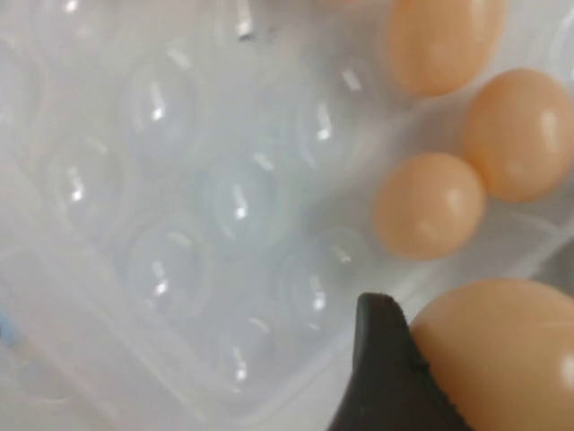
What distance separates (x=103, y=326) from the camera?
0.903 feet

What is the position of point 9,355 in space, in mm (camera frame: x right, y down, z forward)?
(-142, 68, 280)

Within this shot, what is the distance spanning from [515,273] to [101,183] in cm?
20.0

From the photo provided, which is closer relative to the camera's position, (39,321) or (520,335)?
(520,335)

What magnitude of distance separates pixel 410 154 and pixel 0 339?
223mm

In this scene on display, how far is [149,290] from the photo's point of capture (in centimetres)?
27.0

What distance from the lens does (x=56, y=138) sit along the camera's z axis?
259 mm

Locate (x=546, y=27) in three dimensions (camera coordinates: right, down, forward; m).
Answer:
(0.111, -0.083, 0.236)

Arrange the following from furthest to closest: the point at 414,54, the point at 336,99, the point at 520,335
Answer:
the point at 336,99 → the point at 414,54 → the point at 520,335

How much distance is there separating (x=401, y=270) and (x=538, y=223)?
66 millimetres

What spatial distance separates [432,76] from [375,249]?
0.277 feet

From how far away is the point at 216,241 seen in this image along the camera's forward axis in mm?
263

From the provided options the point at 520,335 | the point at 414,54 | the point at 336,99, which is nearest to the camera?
the point at 520,335

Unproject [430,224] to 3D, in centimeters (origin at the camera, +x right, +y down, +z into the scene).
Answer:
(5.5, 0.2, 21.1)

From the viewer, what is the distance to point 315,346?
0.886ft

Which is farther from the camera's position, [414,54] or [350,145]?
[350,145]

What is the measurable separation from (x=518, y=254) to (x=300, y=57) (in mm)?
137

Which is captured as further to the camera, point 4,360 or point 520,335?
point 4,360

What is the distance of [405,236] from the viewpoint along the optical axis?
216mm

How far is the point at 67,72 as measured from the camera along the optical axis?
0.829 feet

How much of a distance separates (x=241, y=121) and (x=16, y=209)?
119 mm

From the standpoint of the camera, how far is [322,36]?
0.243 metres

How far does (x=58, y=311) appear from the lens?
275 mm
